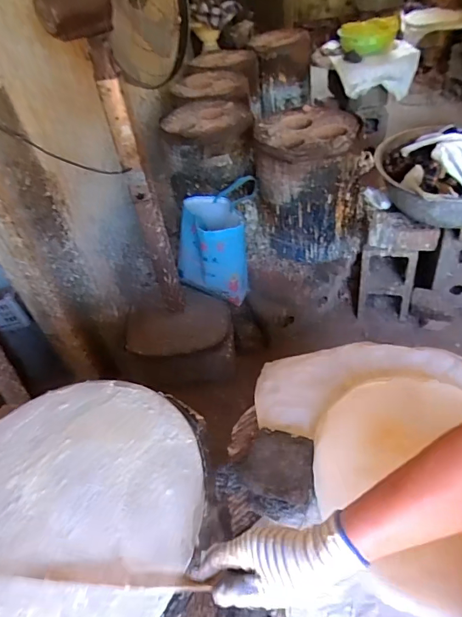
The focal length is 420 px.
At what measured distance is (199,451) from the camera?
0.618 meters

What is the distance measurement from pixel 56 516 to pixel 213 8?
2.443 meters

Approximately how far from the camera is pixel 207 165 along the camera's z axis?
1.509 meters

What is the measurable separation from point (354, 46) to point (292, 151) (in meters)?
1.468

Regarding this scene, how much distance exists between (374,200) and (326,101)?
132.2cm

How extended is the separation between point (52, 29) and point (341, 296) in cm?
141.5

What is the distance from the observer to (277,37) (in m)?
2.243

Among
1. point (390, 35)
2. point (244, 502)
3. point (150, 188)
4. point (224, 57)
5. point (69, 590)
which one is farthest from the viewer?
point (390, 35)

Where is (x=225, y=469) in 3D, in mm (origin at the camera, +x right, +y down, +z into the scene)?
(-9, 286, 800)

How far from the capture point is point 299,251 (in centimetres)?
158.5

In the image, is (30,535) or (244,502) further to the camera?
(244,502)

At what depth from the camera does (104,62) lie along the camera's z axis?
1.019m

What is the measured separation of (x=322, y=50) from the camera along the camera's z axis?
7.541ft

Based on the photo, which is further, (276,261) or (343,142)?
(276,261)

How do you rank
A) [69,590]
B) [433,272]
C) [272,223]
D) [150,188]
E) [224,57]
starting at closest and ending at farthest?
1. [69,590]
2. [150,188]
3. [272,223]
4. [433,272]
5. [224,57]

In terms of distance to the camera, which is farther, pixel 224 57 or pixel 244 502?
pixel 224 57

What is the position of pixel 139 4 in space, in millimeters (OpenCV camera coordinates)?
(-220, -732, 949)

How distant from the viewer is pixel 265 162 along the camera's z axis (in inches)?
54.94

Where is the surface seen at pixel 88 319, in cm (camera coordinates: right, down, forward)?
(-49.5, 3.4, 148.9)

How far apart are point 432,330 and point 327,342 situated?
417 mm

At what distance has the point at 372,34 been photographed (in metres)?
2.234

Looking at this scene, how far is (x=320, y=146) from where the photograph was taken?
4.279 ft

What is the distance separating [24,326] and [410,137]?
5.502ft
